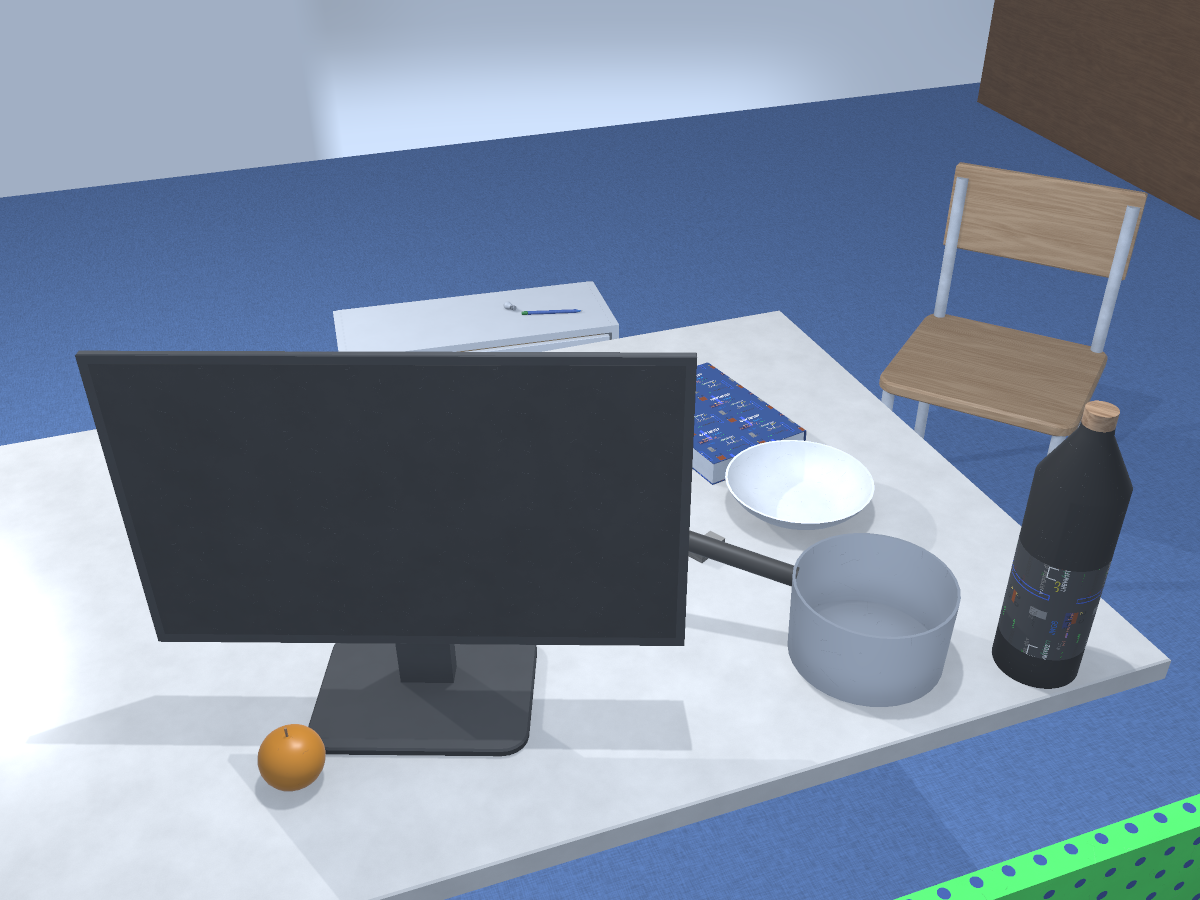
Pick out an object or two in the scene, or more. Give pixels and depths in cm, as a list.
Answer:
- bowl (799, 484): 148.4 cm
- pot (864, 602): 128.8 cm

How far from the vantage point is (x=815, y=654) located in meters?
1.16

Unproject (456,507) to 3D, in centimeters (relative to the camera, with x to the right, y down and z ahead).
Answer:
(-13.1, 5.3, 104.3)

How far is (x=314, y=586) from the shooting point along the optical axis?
1.10 metres

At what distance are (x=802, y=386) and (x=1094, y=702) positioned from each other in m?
1.18

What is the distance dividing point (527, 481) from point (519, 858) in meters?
0.34

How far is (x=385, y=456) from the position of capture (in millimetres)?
1014

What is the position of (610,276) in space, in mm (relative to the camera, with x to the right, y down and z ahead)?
(39, -640, 4203)

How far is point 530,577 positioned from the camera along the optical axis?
3.563 ft

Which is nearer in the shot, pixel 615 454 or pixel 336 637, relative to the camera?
pixel 615 454

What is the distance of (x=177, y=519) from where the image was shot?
1.06 m

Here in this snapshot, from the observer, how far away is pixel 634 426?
3.253 ft

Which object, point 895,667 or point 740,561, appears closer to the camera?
point 895,667

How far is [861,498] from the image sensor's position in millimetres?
1423

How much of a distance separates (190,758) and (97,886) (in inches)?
5.84

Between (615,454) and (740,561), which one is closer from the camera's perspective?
(615,454)

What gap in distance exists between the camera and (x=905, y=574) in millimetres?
1250

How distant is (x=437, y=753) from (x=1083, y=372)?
204.6 cm
